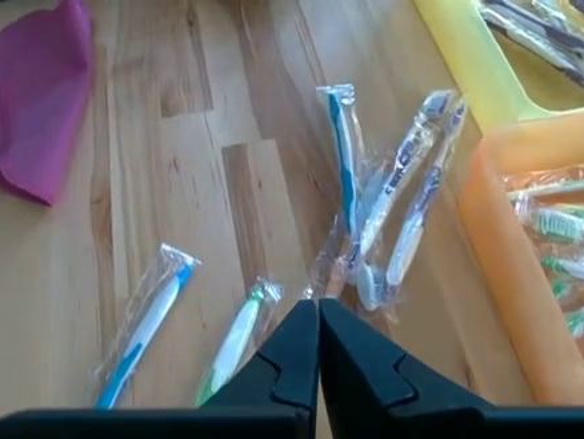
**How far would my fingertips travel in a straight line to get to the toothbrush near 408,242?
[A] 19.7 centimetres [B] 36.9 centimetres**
A

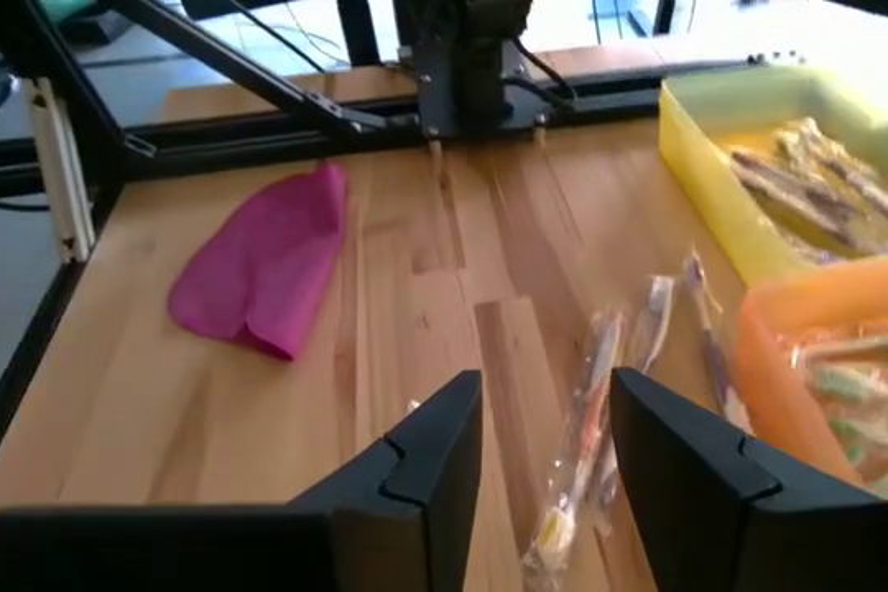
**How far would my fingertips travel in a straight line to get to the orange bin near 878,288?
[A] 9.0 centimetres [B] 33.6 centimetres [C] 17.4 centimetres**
B

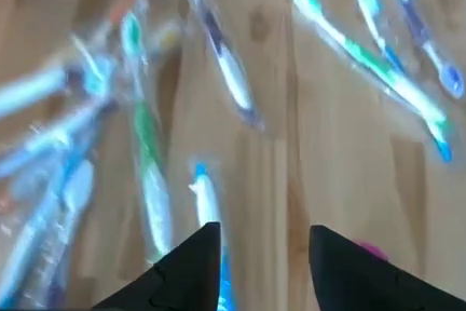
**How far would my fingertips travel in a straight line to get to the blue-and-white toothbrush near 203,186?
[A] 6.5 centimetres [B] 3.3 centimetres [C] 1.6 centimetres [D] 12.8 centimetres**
D

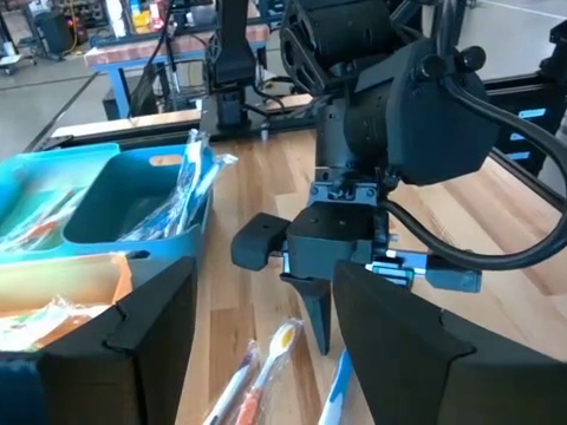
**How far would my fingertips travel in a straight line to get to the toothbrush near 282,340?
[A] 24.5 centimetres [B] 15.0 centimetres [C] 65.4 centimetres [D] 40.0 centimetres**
A

